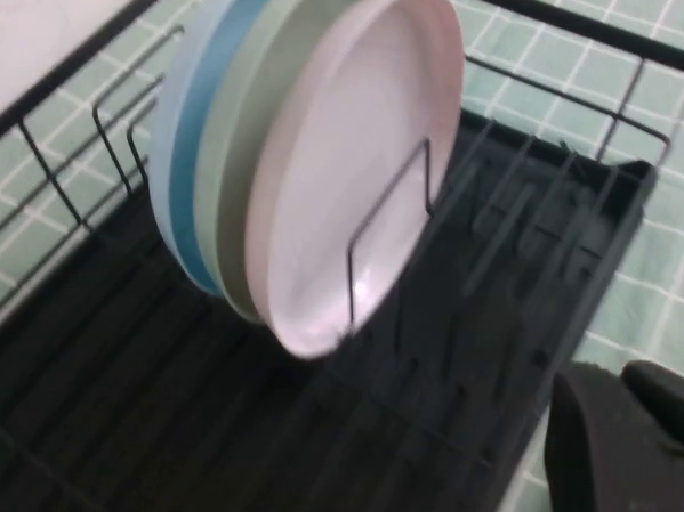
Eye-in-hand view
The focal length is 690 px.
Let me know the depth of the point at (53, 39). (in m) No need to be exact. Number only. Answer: 0.51
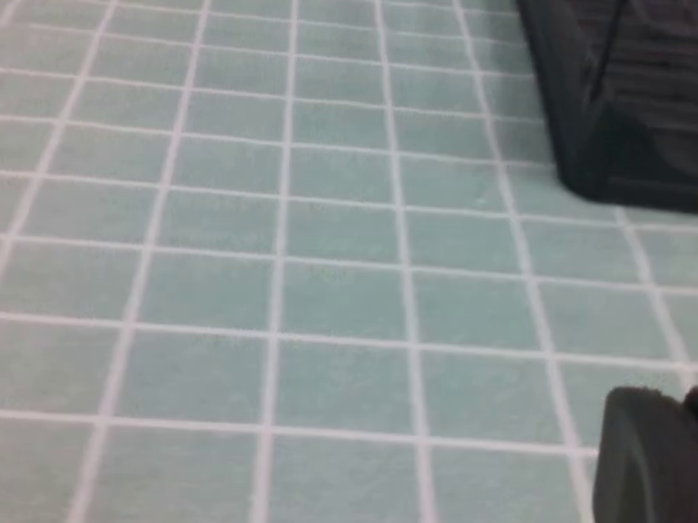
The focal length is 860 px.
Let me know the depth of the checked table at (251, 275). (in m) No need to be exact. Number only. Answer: 0.35
